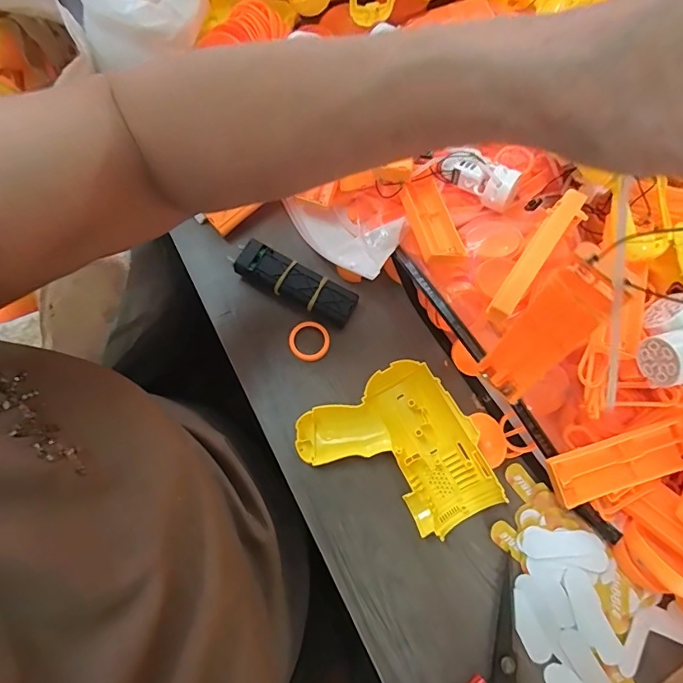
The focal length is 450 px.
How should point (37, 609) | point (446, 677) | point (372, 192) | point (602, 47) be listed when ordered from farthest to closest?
point (372, 192), point (446, 677), point (37, 609), point (602, 47)

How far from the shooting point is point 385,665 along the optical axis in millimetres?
324

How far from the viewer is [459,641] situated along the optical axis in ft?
1.070

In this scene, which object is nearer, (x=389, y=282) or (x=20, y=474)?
(x=20, y=474)

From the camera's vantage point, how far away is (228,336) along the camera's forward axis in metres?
0.395

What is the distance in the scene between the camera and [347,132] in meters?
0.179

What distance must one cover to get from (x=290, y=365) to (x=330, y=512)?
126mm

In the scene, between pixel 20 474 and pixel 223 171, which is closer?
pixel 20 474

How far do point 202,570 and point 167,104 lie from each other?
0.720ft

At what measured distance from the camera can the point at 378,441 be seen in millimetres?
353

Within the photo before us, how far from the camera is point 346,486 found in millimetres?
361

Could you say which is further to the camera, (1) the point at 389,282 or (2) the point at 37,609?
(1) the point at 389,282

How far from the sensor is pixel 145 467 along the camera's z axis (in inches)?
8.66

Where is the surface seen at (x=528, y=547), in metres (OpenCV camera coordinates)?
(0.145, 0.159, 0.345)

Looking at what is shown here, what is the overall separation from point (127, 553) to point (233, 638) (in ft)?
0.232

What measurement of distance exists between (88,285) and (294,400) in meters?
0.193

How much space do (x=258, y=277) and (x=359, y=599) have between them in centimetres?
27.1

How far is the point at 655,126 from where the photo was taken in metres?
0.127

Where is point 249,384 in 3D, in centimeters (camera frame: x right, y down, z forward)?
(-7.9, 3.7, 38.3)

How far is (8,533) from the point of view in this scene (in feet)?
0.536

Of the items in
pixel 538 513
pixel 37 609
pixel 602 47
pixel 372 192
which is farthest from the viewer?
pixel 372 192

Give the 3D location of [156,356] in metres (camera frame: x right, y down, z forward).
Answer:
(-0.224, 0.019, 0.540)

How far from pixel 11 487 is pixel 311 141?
180mm
